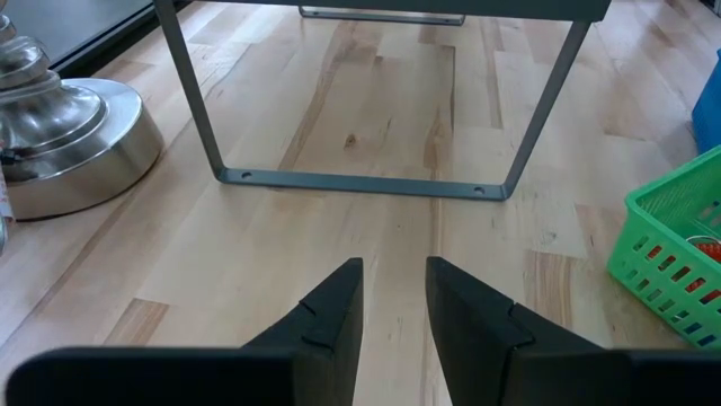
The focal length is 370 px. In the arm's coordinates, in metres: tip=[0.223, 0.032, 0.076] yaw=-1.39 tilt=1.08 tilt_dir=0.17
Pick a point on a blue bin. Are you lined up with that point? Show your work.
Blue bin: pixel (704, 135)
Spot straight below the gripper: (381, 374)
Error right in the image: about 0.274 m
Error up in the image: about 0.185 m
Image right, in the arm's axes = (cos(yaw), sin(yaw)) = (cos(-1.39), sin(-1.39)) = (0.180, -0.984)
Image up, in the arm's axes = (-sin(yaw), cos(yaw)) = (0.984, 0.180)
Move = error right * image right + error up * image up = 0.274 * (0.180, -0.984) + 0.185 * (0.984, 0.180) = (0.231, -0.236) m
New position = tip + move = (0.223, 0.032) + (0.231, -0.236) = (0.454, -0.204) m
Distance to move = sqrt(0.231^2 + (-0.236)^2) = 0.330 m
Lined up (within 0.02 m)? 0.330 >= 0.02, so no
